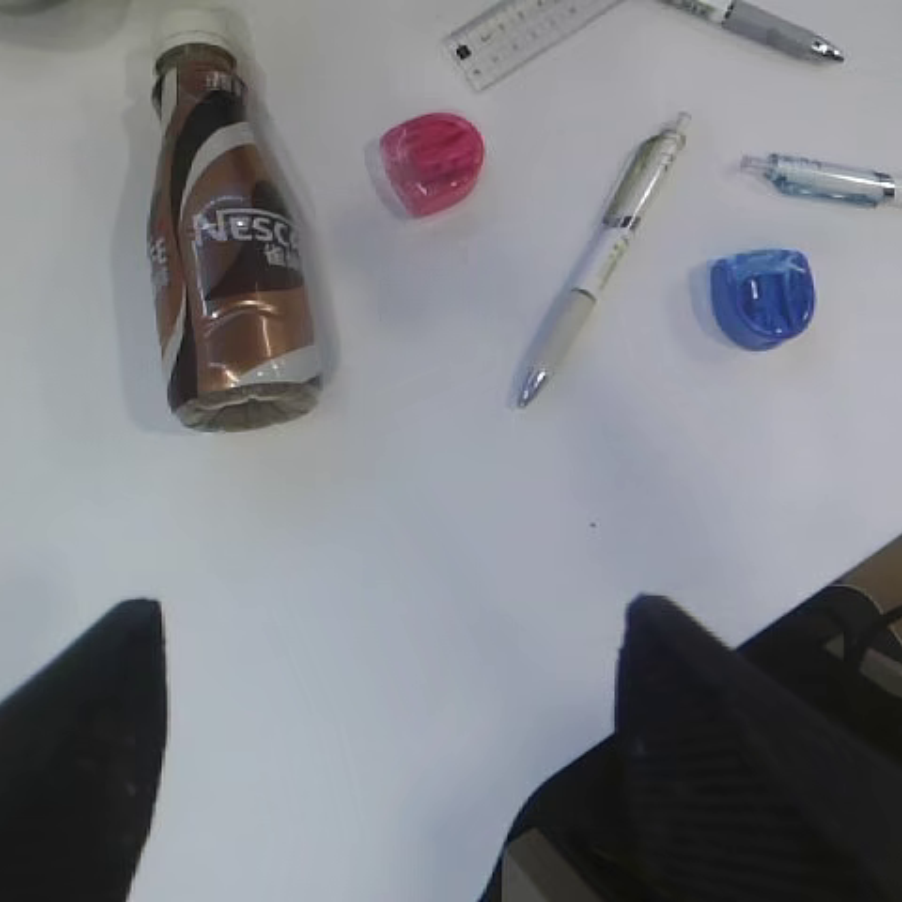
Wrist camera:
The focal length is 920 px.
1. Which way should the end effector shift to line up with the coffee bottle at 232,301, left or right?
left
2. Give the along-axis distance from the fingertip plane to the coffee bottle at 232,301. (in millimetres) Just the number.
219
